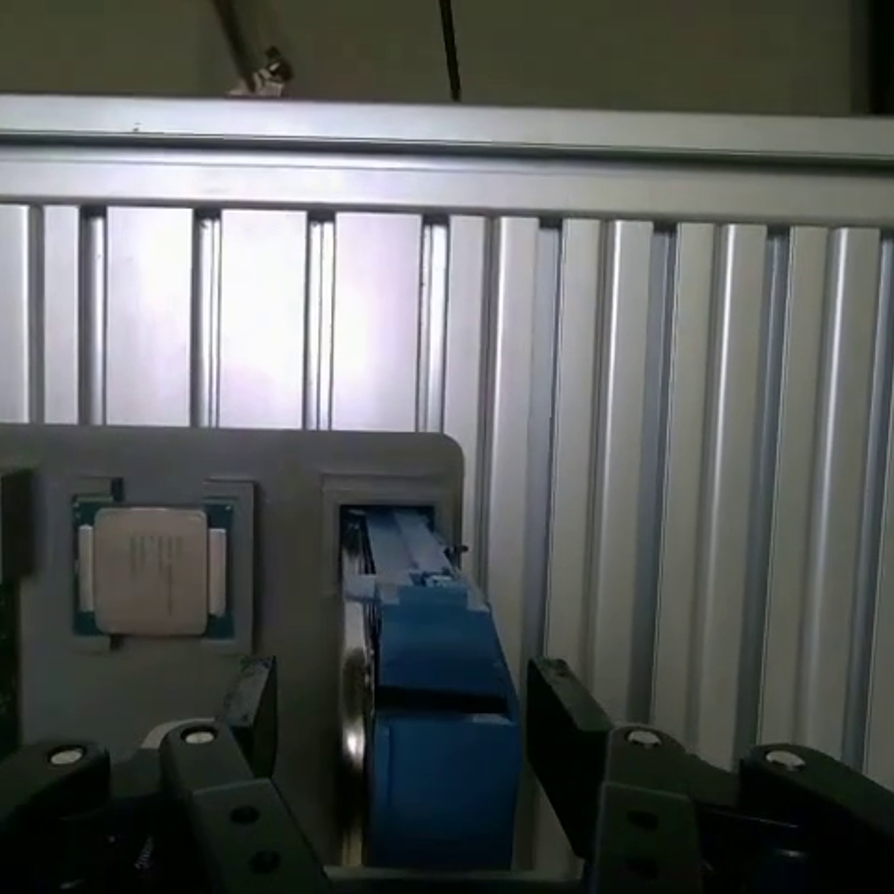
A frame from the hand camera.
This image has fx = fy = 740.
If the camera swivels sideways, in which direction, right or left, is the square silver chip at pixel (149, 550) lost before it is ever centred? right
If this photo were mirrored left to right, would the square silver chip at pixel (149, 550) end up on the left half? no
